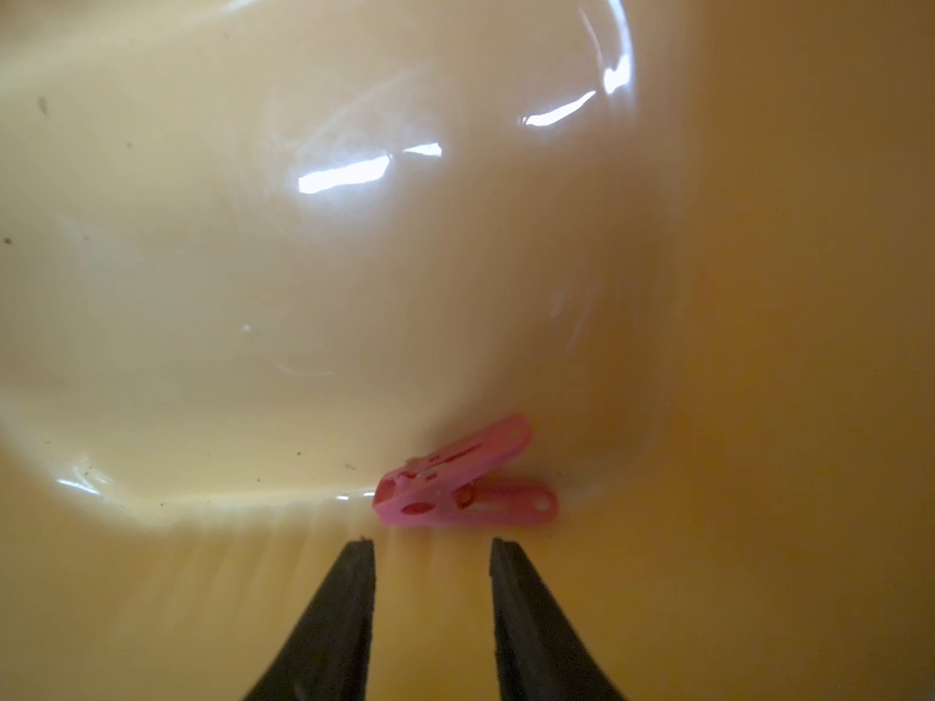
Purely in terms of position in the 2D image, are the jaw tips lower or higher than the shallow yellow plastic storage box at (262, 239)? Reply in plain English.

In the 2D image, the jaw tips appear lower than the shallow yellow plastic storage box at (262, 239).

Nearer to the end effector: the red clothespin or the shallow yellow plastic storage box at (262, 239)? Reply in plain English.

Go with the red clothespin.

